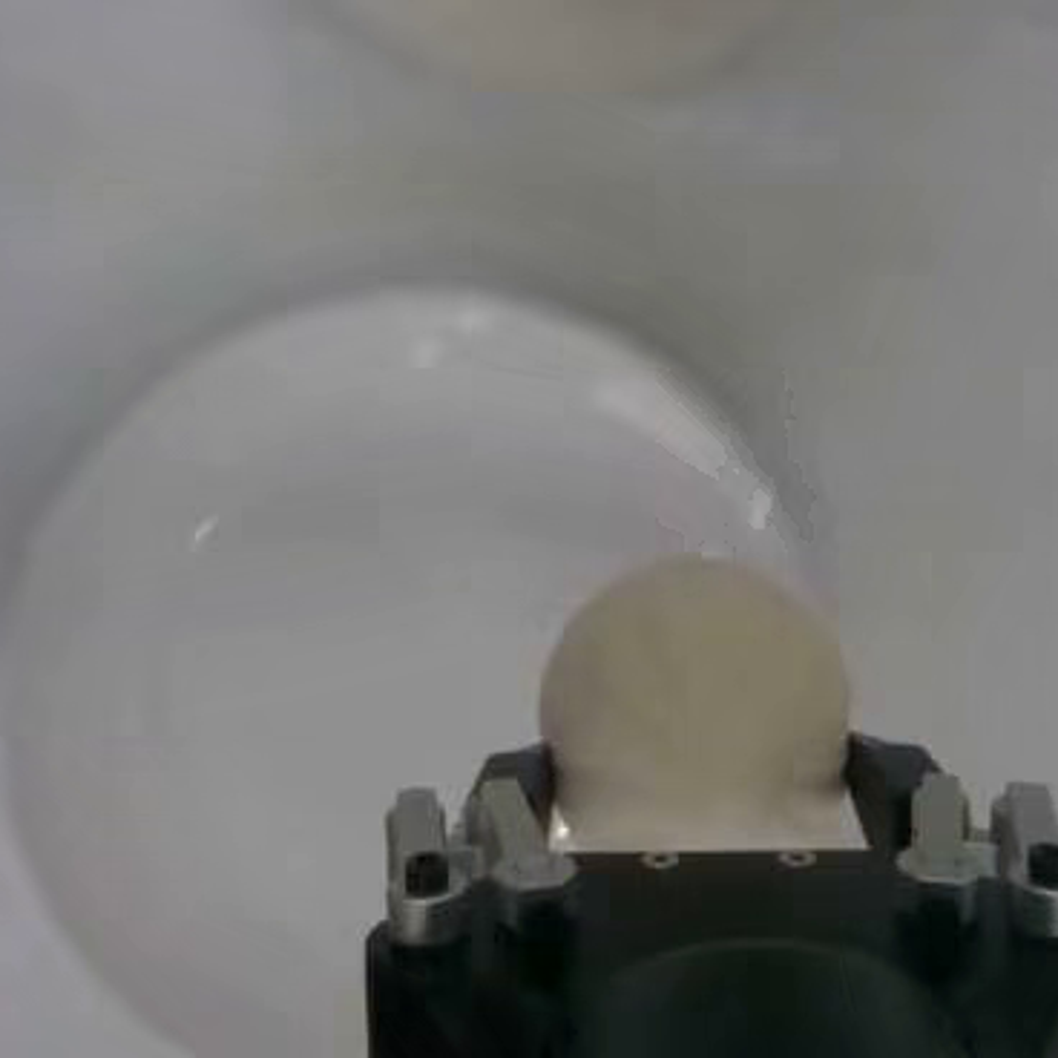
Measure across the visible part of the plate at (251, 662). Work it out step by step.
Physical span ≈ 30.1 cm
Edges: (70, 930), (603, 330)
Span in the image = √((603 − 70)² + (930 − 330)²) = 803 px
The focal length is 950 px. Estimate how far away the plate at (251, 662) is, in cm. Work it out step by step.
Distance from the camera = focal length × physical span ÷ span in the image = 950 × 30.1 ÷ 803 = 35.6 cm
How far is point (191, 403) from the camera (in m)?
0.34
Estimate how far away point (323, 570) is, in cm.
37.3
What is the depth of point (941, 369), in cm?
46.1
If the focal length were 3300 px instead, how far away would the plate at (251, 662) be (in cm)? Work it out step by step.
Distance from the camera = focal length × physical span ÷ span in the image = 3300 × 30.1 ÷ 803 = 123.7 cm
